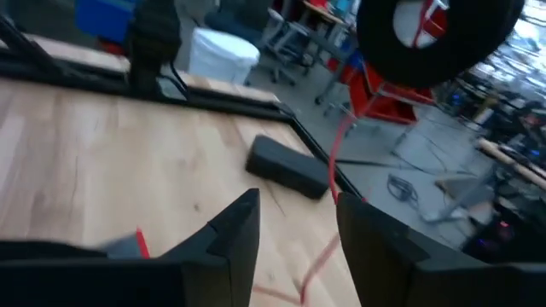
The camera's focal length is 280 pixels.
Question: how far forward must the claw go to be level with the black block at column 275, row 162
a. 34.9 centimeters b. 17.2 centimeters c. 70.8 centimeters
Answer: a

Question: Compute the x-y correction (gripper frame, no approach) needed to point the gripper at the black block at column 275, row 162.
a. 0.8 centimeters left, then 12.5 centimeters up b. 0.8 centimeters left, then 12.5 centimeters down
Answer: b

